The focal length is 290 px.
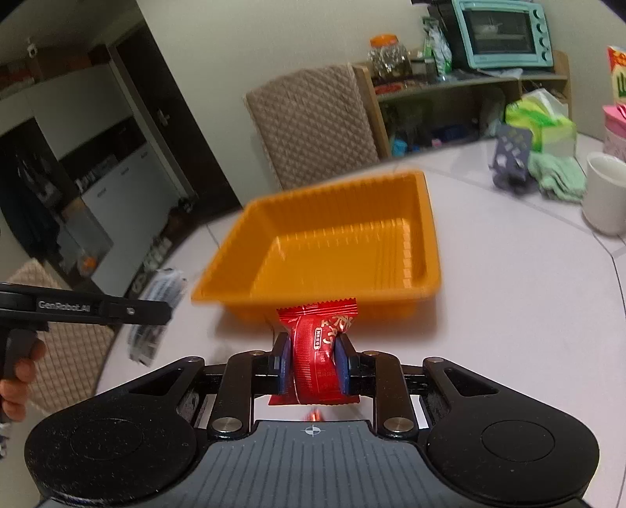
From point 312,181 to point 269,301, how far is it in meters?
0.970

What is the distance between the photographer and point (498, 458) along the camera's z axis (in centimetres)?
4.0

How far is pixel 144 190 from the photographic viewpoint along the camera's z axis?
2.382 meters

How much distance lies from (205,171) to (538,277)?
3230mm

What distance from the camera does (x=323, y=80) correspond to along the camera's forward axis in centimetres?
91.4

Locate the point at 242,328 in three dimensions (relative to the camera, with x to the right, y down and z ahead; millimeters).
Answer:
(-91, 74, 362)

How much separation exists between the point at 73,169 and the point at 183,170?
139.4cm

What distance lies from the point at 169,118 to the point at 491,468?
10.970ft

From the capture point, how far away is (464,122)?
1.120m

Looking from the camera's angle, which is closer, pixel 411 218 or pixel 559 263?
pixel 559 263

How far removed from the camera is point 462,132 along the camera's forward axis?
1.063m

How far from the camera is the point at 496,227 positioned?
1.086 ft

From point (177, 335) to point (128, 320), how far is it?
244mm

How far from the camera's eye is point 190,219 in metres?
2.731

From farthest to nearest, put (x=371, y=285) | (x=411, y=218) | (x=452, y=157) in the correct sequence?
(x=452, y=157)
(x=411, y=218)
(x=371, y=285)

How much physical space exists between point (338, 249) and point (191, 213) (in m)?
2.809

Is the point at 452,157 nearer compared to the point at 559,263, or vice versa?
the point at 559,263

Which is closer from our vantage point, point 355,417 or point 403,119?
point 355,417

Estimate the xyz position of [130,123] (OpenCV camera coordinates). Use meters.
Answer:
(-1.895, -1.515, 2.300)

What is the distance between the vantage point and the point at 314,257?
1.354ft

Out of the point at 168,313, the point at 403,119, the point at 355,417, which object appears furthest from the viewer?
the point at 403,119

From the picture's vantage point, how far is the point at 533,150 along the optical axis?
0.377 meters

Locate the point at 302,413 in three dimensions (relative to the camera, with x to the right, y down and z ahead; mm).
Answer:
(-11, 136, 254)
